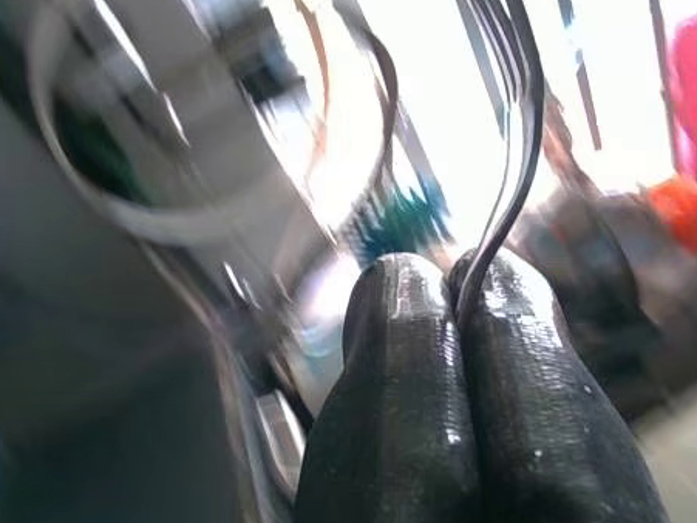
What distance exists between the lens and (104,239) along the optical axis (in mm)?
500

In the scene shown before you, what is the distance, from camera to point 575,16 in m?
0.62

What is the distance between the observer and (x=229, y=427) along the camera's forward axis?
475mm

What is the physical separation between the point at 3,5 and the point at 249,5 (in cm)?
16.2

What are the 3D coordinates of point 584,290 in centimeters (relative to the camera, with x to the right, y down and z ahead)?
(21.1, 2.6, 54.0)

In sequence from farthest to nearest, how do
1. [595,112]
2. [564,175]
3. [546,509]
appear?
1. [595,112]
2. [564,175]
3. [546,509]

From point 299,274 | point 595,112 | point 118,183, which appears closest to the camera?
point 299,274

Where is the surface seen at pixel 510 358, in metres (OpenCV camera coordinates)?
(0.018, 0.010, 0.066)

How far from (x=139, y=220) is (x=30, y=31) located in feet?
0.49

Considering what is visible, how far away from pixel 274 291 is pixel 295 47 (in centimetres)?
20.8

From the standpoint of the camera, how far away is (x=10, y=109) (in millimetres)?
434

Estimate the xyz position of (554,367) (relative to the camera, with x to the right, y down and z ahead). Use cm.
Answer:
(2.2, 1.1, 6.4)

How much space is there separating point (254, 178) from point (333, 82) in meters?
0.12

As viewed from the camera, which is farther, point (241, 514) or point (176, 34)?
point (176, 34)

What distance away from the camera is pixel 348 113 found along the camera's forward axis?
506 millimetres

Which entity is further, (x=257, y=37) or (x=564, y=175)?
(x=564, y=175)

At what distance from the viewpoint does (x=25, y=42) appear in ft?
1.36

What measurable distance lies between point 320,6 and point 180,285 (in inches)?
10.15

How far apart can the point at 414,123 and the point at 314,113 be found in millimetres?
132

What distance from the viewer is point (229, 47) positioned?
0.48 meters

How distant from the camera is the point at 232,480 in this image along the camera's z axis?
17.28 inches

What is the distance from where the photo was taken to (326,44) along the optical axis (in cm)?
48.7

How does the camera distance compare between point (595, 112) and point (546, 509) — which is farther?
point (595, 112)
